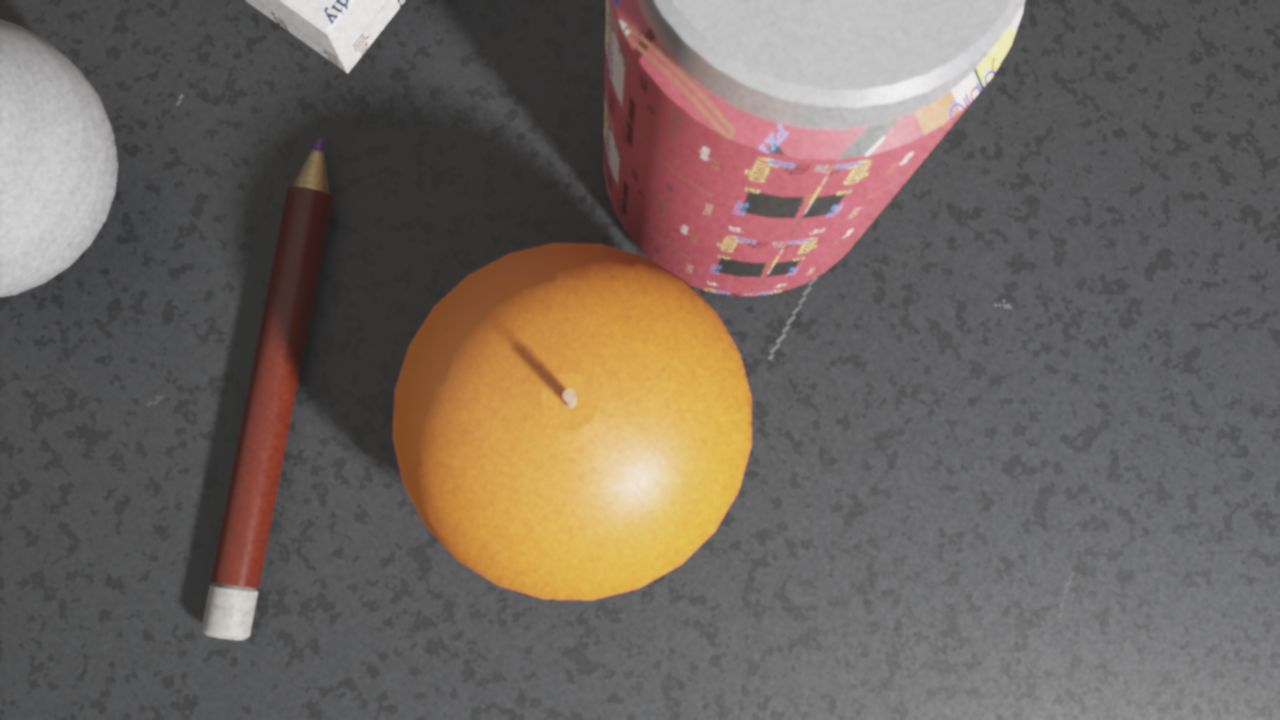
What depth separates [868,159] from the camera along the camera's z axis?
0.23 m

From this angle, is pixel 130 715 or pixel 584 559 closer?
pixel 584 559

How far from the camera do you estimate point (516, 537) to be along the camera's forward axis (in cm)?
27.3

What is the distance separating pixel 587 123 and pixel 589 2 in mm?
34

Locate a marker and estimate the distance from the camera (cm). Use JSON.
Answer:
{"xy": [269, 403], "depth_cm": 32.8}

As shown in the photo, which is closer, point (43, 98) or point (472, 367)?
point (472, 367)

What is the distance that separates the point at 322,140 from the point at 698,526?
144mm

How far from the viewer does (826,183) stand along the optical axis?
0.781ft

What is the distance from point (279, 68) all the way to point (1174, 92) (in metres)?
0.24

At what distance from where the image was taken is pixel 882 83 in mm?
205

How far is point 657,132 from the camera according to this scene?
0.25 meters

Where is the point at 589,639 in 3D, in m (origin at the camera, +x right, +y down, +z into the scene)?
(-0.013, 0.070, 0.333)

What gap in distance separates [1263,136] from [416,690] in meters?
0.27

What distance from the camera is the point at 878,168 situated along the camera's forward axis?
236 millimetres

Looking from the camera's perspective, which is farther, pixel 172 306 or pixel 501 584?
pixel 172 306

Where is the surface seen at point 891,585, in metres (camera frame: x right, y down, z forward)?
(0.063, 0.057, 0.338)

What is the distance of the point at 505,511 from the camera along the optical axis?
0.27 m

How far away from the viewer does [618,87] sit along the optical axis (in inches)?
10.05
